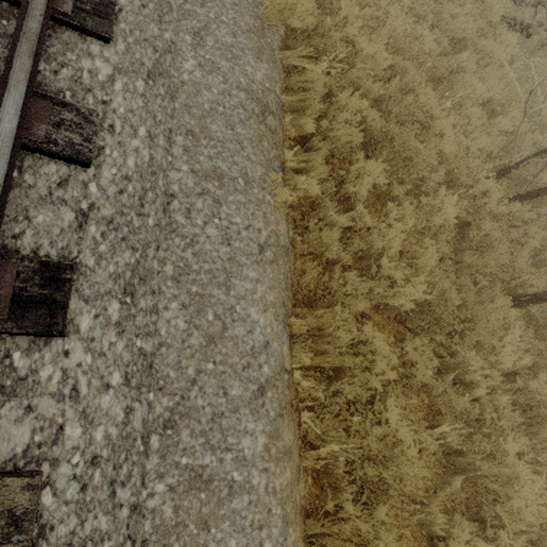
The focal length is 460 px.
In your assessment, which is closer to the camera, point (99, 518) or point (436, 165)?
point (99, 518)

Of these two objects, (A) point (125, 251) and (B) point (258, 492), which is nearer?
(A) point (125, 251)

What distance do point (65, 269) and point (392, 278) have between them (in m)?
3.39

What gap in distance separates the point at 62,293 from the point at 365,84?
4508 millimetres

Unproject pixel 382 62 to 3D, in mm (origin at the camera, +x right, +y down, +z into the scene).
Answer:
(1288, -2508, 5287)

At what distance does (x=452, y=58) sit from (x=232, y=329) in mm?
5995

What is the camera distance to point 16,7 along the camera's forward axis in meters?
2.61

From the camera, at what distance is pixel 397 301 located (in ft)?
14.0

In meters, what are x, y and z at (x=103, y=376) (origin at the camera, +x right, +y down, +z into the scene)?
(-0.90, 0.53, 2.47)

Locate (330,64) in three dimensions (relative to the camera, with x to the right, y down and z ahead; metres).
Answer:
(0.60, -2.23, 4.71)

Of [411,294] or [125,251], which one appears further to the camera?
[411,294]

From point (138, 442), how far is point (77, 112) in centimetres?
193

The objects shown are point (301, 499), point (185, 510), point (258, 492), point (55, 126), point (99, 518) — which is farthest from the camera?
point (301, 499)

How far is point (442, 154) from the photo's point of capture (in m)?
5.98

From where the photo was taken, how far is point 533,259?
22.6ft

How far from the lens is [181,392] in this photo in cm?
285

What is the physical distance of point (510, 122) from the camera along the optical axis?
23.5 feet

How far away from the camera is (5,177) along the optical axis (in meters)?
2.16

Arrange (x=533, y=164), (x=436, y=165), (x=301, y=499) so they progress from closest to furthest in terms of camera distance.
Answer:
1. (x=301, y=499)
2. (x=436, y=165)
3. (x=533, y=164)

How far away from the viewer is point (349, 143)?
15.4 ft

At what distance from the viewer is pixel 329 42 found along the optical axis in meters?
4.93

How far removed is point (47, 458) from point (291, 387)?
182 cm

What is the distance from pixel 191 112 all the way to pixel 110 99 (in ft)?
2.35
